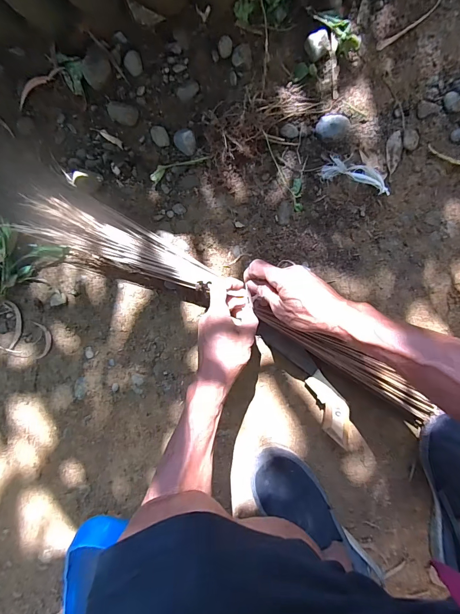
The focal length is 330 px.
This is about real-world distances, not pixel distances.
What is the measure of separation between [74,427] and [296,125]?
0.663 metres

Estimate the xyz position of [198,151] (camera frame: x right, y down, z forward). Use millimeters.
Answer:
(-54, -272, 570)

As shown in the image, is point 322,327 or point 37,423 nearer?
point 322,327

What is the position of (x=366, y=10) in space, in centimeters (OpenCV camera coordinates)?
(21.7, -47.3, 51.9)

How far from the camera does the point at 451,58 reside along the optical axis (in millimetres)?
537

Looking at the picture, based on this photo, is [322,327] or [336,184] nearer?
[322,327]

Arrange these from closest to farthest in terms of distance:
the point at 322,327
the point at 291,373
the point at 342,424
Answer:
the point at 322,327, the point at 342,424, the point at 291,373

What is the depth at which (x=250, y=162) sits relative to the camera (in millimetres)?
571

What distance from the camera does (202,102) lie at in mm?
552

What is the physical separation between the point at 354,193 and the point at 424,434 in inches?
16.60

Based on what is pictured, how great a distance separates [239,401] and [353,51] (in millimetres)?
614

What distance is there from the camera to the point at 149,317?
1.966 feet

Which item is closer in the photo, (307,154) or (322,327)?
(322,327)

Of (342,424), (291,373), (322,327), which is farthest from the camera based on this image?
(291,373)

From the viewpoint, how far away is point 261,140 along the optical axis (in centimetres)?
55.5

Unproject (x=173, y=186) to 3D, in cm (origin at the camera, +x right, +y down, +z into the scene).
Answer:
(-10.1, -21.6, 58.4)

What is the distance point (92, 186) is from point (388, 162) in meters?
0.523

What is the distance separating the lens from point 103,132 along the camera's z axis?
564 mm

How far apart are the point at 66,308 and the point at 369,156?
0.612 meters

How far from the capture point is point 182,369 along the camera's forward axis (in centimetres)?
58.1

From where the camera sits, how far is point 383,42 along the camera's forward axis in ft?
1.755

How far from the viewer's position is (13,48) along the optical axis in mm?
537

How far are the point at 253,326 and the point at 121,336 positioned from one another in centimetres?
26.8
